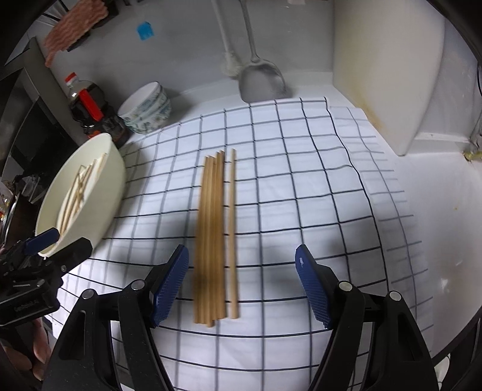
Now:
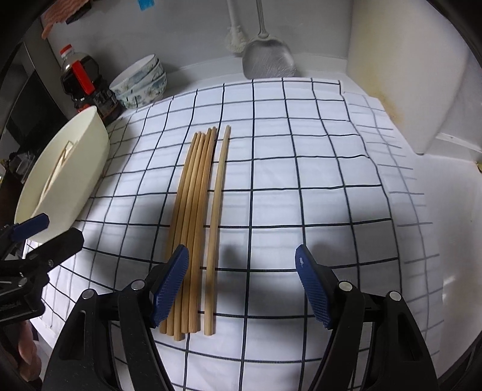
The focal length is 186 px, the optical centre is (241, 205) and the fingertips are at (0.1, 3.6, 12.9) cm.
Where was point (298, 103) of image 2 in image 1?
[291, 122]
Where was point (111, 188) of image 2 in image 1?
[134, 208]
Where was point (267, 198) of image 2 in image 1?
[271, 209]
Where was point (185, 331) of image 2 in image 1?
[215, 318]
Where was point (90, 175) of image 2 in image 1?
[112, 197]
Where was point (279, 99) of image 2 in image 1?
[274, 120]
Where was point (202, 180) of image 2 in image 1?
[217, 197]
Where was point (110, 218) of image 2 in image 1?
[138, 235]
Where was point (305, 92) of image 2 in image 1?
[296, 112]
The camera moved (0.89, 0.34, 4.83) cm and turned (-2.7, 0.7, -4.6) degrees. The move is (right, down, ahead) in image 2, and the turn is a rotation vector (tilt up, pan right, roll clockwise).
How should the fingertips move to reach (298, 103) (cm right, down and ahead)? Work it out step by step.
Same point in image 1: (291, 122)
Lens distortion: too large to triangulate
Depth ≈ 23.5 cm
Right of the camera ≈ 8.4 cm
Down from the camera ≈ -15.1 cm
Offset = (right, down, depth) − fingertips = (8.4, -15.1, 23.5) − (0.1, 3.6, 12.9) = (8.3, -18.7, 10.6) cm
If I closed now, would that point be between the fingertips? no
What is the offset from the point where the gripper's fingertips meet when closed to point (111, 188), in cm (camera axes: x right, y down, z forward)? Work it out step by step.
Same point in image 1: (134, 208)
Lens distortion: too large to triangulate
Depth ≈ 22.0 cm
Right of the camera ≈ -18.8 cm
Down from the camera ≈ -2.5 cm
Offset = (right, down, depth) − fingertips = (-18.8, -2.5, 22.0) − (0.1, 3.6, 12.9) = (-18.9, -6.1, 9.1) cm
If I closed now, would that point be between the fingertips? no
